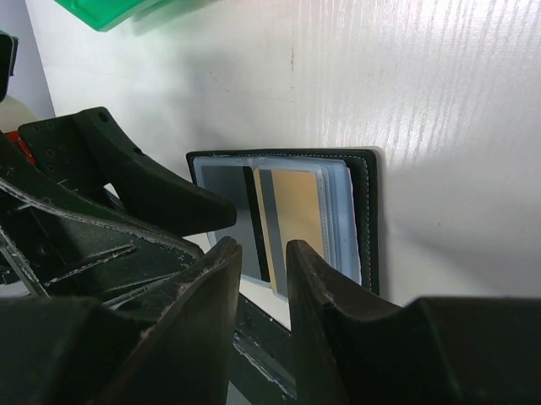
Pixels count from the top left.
Q: Tell me how far into the scene the point at <230, 184> sits, measured from the camera.
A: The depth is 23.4 centimeters.
Q: How far off is the point at <259, 290> from whoever took this picture?
A: It's roughly 26.7 centimeters from the lens.
Q: Camera-to-point at <325, 57> range?
A: Close to 16.0 centimeters.
Q: Estimate depth: the point at <55, 213>.
A: Its depth is about 15.5 centimeters.
Q: please estimate depth for the point at <166, 13>
A: That's 24.6 centimeters.
Q: How far does the point at <136, 315> lie from the point of view of this shot?
A: I'd estimate 3.9 centimeters.
Q: the depth at the point at <516, 211>?
A: It's about 12.0 centimeters away.
